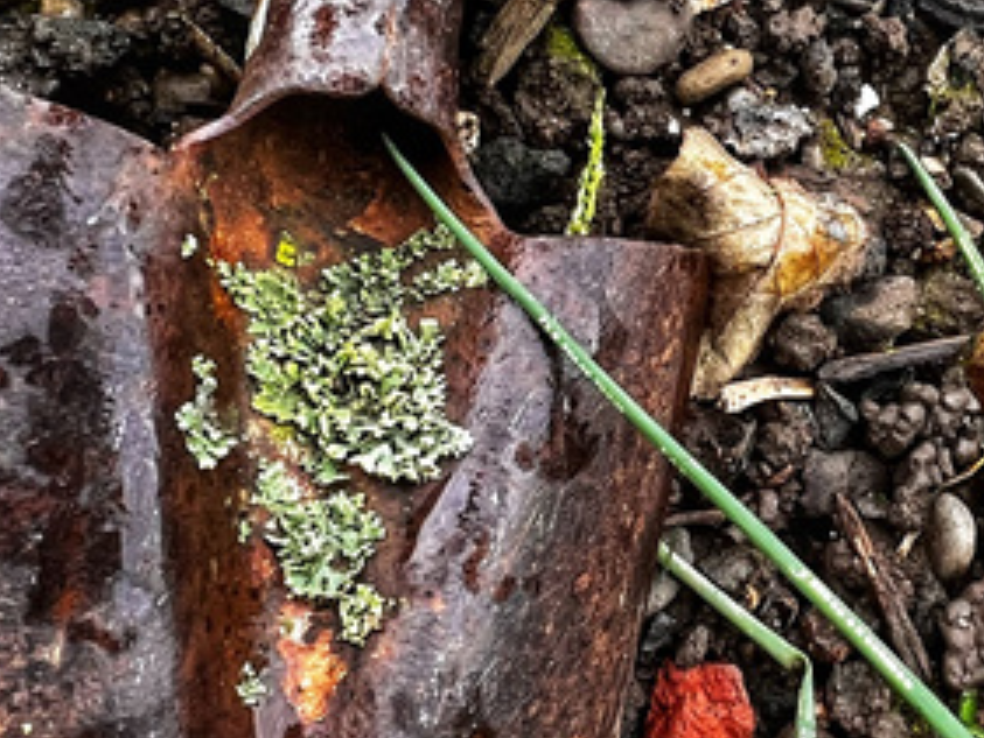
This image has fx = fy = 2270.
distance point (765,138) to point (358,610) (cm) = 7.0
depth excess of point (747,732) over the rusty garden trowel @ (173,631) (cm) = 3.2
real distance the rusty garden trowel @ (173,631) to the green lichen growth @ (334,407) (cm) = 2.4
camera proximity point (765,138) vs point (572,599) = point (572,599)
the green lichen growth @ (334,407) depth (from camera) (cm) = 20.5
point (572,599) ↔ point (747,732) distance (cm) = 3.0
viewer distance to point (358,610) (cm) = 20.4
